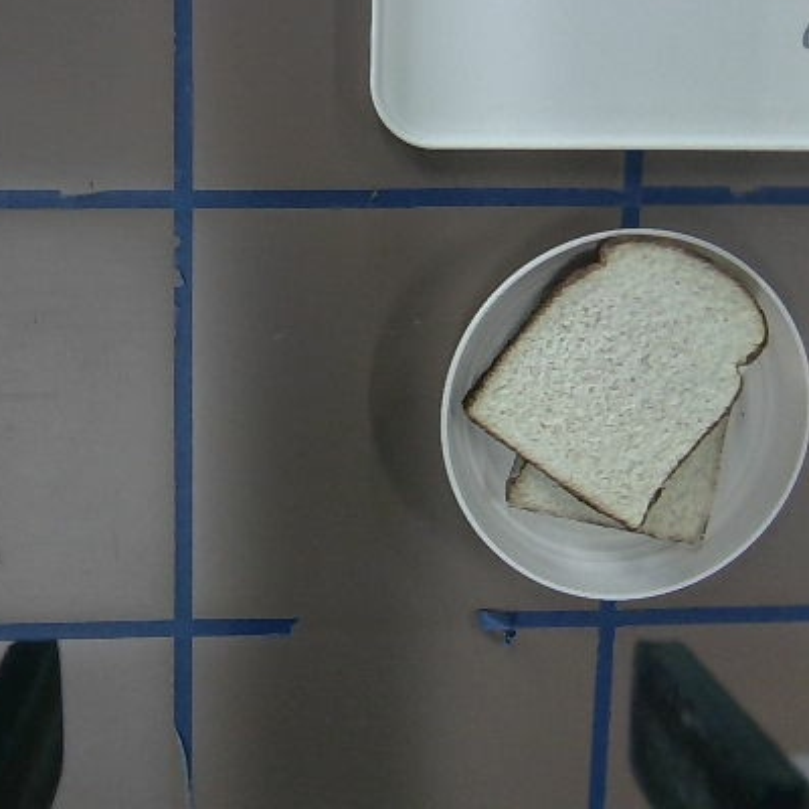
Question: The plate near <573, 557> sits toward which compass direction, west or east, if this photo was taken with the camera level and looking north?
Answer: East.

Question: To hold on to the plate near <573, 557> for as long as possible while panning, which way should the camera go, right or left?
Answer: Right.

